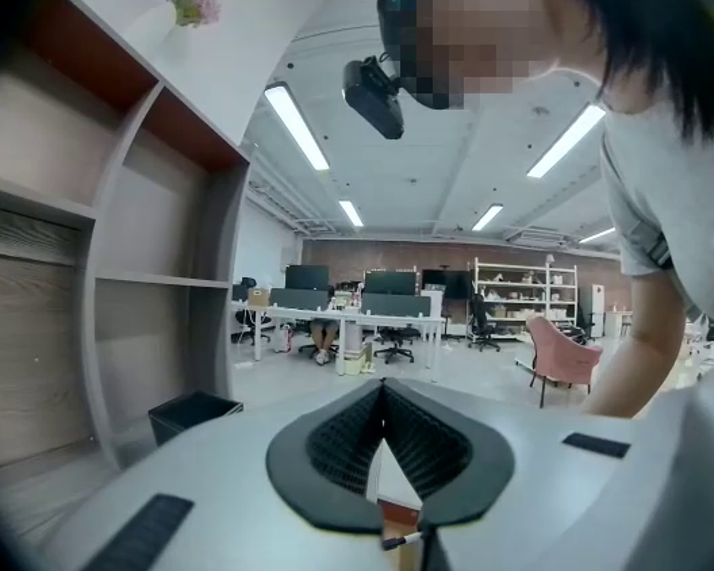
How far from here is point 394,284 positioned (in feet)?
7.963

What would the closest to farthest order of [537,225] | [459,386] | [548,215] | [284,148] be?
1. [459,386]
2. [284,148]
3. [548,215]
4. [537,225]

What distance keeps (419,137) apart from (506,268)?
3817 mm

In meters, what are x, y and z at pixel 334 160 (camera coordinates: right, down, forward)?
(-0.353, -1.795, 2.679)

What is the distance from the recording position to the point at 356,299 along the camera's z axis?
101.53 inches

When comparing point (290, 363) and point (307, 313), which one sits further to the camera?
point (290, 363)

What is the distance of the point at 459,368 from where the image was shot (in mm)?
2601

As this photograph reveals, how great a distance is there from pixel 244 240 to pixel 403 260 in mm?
3456

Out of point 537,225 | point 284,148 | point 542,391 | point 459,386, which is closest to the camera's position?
point 542,391

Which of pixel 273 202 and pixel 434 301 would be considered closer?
pixel 434 301

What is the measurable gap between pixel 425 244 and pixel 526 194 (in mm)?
2435

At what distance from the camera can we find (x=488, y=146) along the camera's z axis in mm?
1932

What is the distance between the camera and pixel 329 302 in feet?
8.501

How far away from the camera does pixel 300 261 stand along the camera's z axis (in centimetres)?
514.5

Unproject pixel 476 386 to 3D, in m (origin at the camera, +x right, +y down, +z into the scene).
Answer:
(1.383, 1.204, 2.000)

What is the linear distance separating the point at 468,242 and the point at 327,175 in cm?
352.6

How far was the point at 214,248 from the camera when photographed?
0.401 meters

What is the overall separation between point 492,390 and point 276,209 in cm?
488.5

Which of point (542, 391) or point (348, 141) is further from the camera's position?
point (348, 141)

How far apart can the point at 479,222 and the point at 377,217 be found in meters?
2.211

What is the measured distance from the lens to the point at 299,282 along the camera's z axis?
2.738m

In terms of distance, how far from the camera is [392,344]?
11.581 ft

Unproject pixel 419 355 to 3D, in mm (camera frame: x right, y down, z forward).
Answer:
(1036, 1177, 3192)
